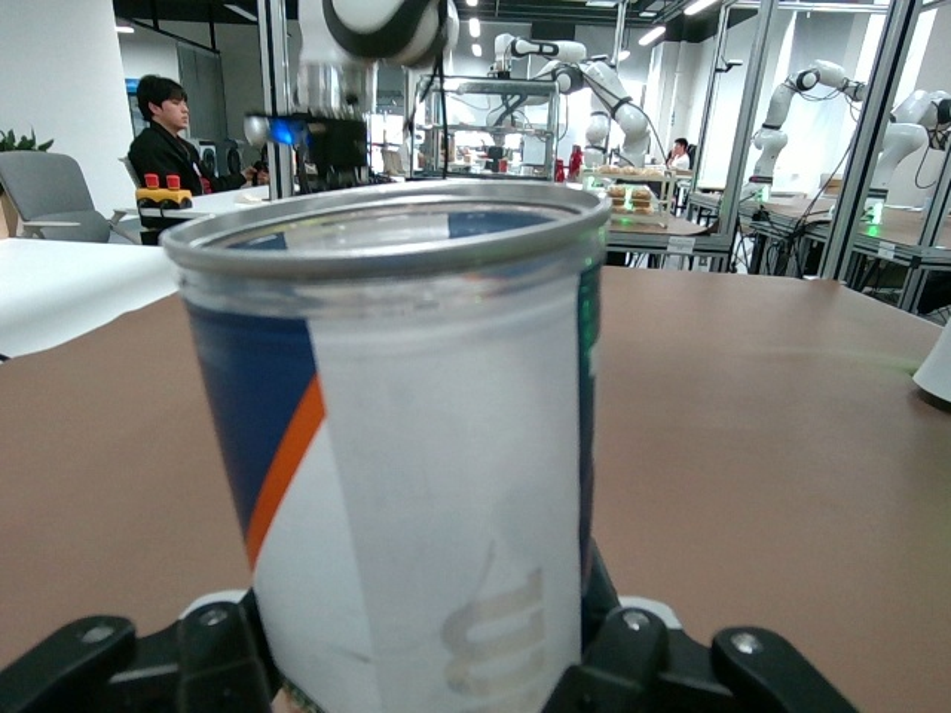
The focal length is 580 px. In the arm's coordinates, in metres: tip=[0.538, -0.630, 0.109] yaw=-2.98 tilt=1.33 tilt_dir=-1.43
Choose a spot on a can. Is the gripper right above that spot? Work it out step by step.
Can: at (397, 334)
Spot straight below the gripper: (444, 580)
Gap right in the image ≈ -0.005 m
Gap up in the image ≈ -0.059 m (measured in the arm's xy plane; from this camera angle, the point appears above the landing spot)
Image right, in the arm's axes = (cos(yaw), sin(yaw)) = (cos(-2.98), sin(-2.98)) = (-0.987, -0.161)
Image up, in the arm's axes = (-sin(yaw), cos(yaw)) = (0.161, -0.987)
Move = gap right × image right + gap up × image up = -0.005 × (-0.987, -0.161) + (-0.059) × (0.161, -0.987) = (-0.005, 0.059) m
Target = tip + move = (0.538, -0.630) + (-0.005, 0.059) = (0.533, -0.571) m
Distance to move = √((-0.005)² + 0.059²) = 0.059 m
Lined up (within 0.02 m)? 0.059 ≥ 0.02, so no
